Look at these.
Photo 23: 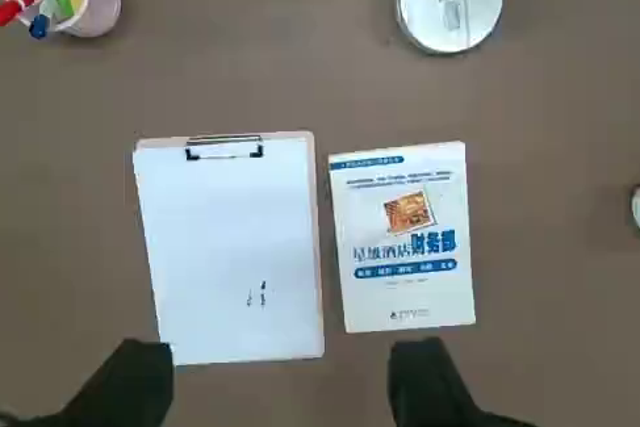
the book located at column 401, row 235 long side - 0.241 metres
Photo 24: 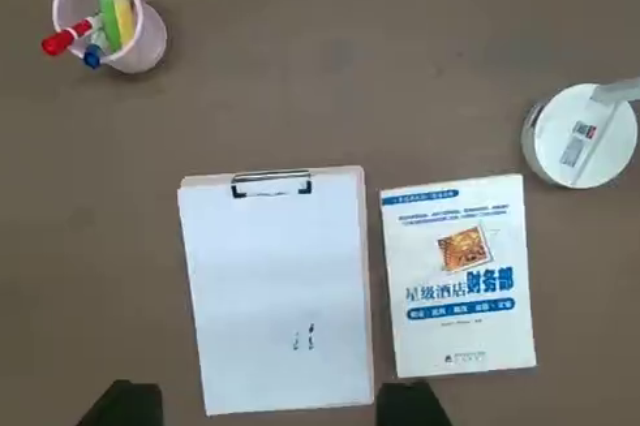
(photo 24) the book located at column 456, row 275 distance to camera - 0.613 metres
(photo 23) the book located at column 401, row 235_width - 0.168 metres
